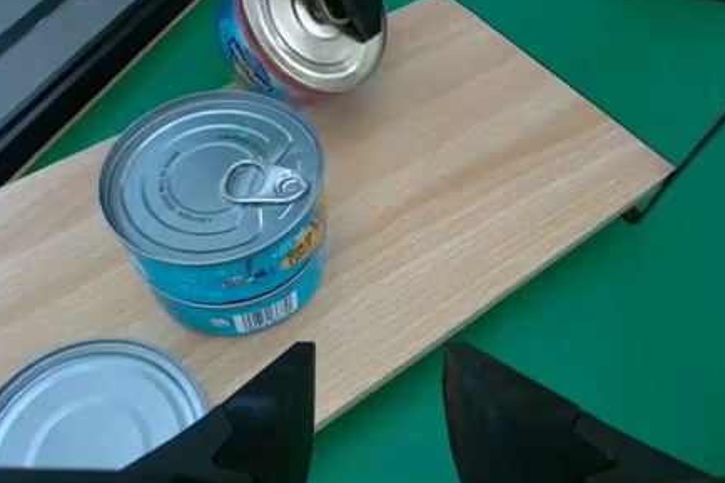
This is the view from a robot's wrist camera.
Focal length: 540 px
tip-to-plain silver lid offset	Left 97 millimeters; down 55 millimeters; forward 66 millimeters
